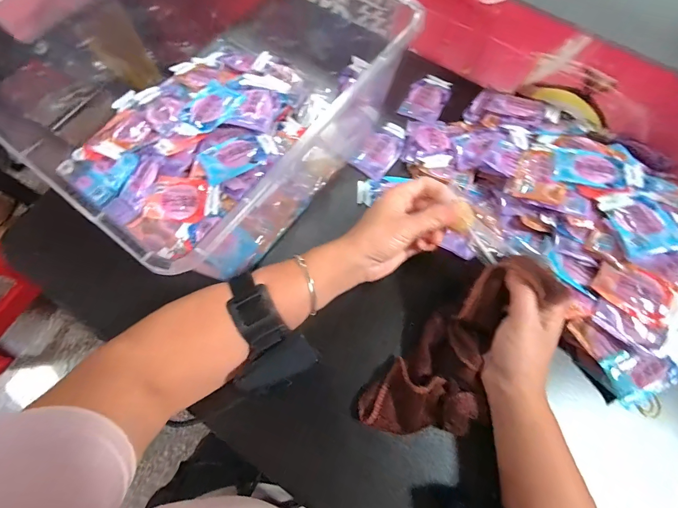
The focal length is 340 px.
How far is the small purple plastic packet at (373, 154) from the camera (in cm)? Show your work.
Edge pixels: (401, 126), (362, 173)
True size ~ 7.2 cm
Apparent size = sqrt((401 - 362)**2 + (173 - 126)**2) = 61 px
Depth = focal length * true size / apparent size = 340 * 7.2 / 61 = 40.1 cm
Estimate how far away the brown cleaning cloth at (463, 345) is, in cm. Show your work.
Edge pixels: (549, 269), (390, 432)
True size ~ 19.8 cm
Apparent size = sqrt((549 - 390)**2 + (432 - 269)**2) = 228 px
Depth = focal length * true size / apparent size = 340 * 19.8 / 228 = 29.5 cm
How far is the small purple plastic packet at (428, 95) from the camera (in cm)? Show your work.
Edge pixels: (436, 77), (413, 119)
True size ~ 6.2 cm
Apparent size = sqrt((436 - 413)**2 + (119 - 77)**2) = 48 px
Depth = focal length * true size / apparent size = 340 * 6.2 / 48 = 43.9 cm
